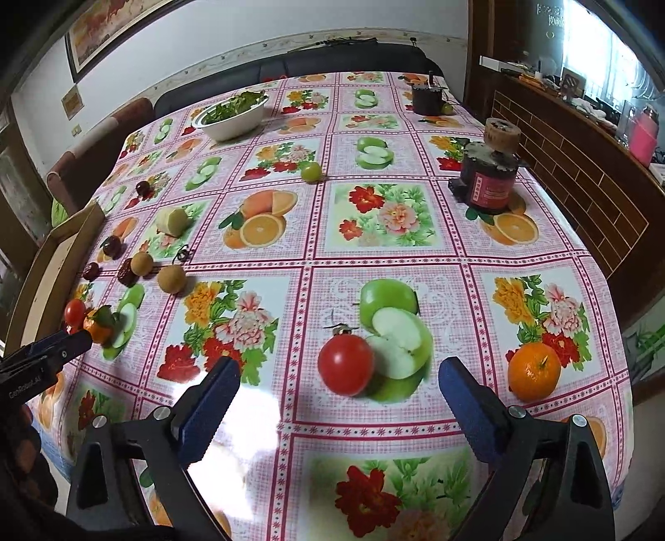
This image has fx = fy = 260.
Planning a pinch grasp on the red tomato located at (345, 357): how wide is it, in millimetres? 29
I'd like the distance from the camera to the red tomato located at (345, 357). In millimetres, please. 125
